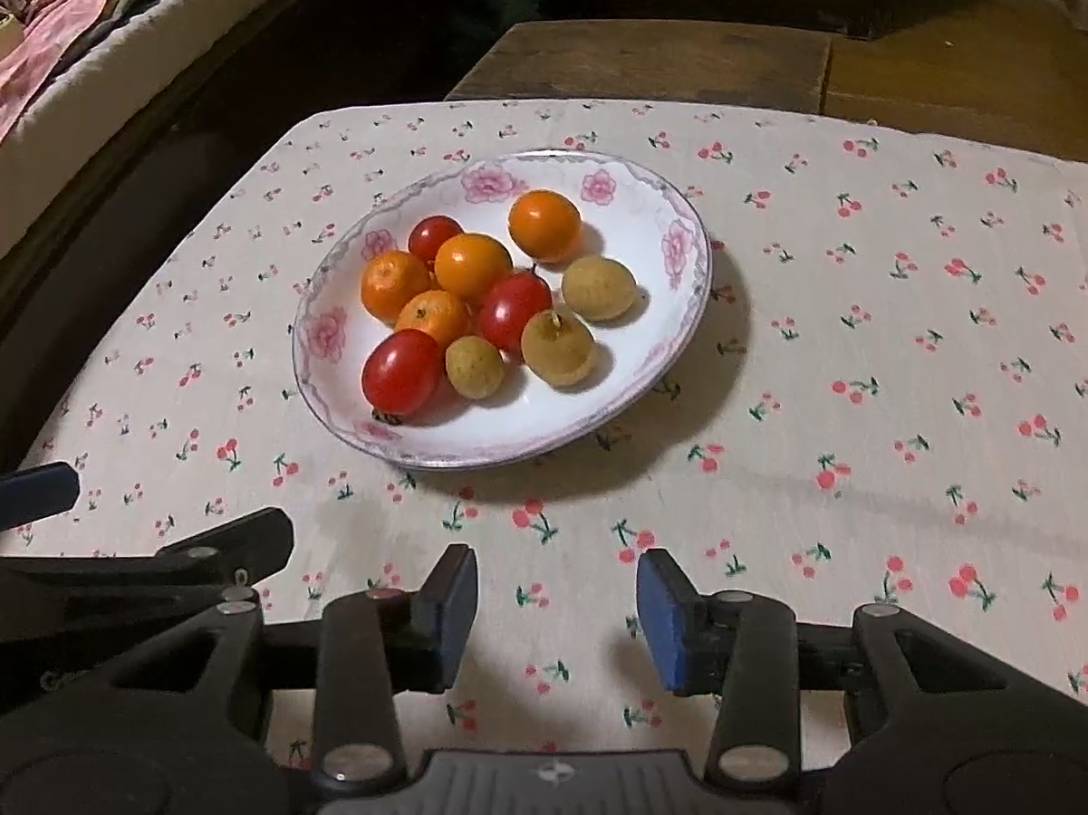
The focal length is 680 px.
Q: From the gripper camera's point of view, where exactly is the longans? Please answer with x, y, z in centimeters using the axes x right, y down, z forward.
A: (0.2, -2.2, 25.9)
Q: Roughly where is the oranges relative to the camera, in centimeters? Use x right, y down, z forward for the axes and give x, y, z.
A: (-3.6, -6.1, 29.3)
